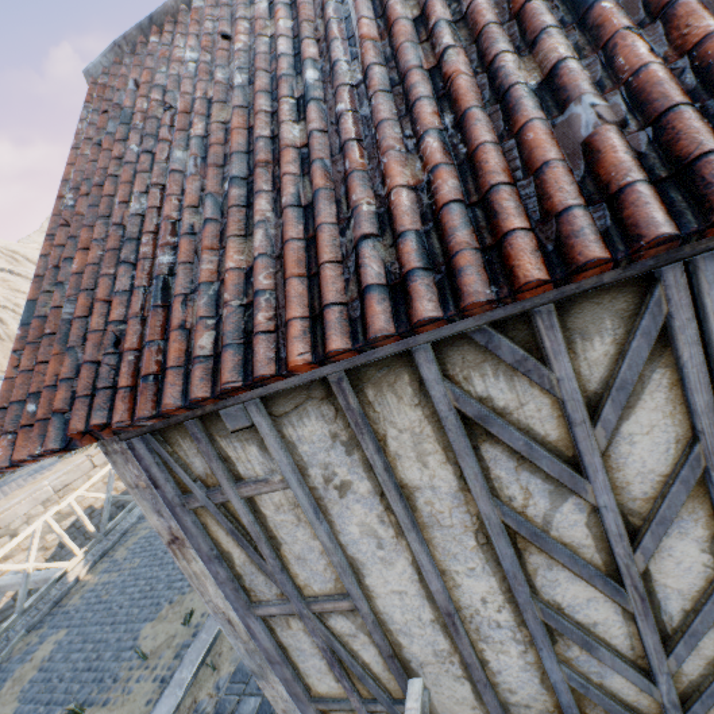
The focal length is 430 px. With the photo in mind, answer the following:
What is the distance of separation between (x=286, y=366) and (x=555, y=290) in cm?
108

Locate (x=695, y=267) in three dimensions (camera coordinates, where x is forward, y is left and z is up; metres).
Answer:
(1.43, -1.10, 0.29)

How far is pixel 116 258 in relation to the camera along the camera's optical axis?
2.91 m

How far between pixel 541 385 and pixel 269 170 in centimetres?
182

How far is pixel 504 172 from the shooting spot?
1.65 metres

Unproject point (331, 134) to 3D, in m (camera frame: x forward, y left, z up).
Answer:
(2.29, 0.14, 1.18)

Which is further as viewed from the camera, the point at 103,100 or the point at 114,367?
the point at 103,100

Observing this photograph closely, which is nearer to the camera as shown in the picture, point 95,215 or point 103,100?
point 95,215

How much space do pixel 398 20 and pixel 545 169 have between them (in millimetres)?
1386

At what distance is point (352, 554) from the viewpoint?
2.37 m

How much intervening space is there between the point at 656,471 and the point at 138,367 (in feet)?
8.24

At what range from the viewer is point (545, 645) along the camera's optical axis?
2218mm

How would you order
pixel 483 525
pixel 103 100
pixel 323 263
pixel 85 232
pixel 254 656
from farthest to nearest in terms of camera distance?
pixel 103 100 → pixel 85 232 → pixel 254 656 → pixel 483 525 → pixel 323 263

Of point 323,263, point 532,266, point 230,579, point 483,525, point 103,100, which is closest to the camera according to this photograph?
point 532,266

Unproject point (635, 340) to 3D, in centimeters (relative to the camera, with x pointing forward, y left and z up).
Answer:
(157, -99, 6)

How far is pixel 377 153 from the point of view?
206 cm

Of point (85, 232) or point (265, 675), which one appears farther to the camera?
point (85, 232)

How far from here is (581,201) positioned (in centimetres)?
146

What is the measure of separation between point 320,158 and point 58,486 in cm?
1685

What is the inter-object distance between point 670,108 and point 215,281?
201 centimetres

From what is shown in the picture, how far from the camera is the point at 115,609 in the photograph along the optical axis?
6088 mm

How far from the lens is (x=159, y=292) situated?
2.46 m

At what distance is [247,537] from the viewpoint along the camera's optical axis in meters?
2.52
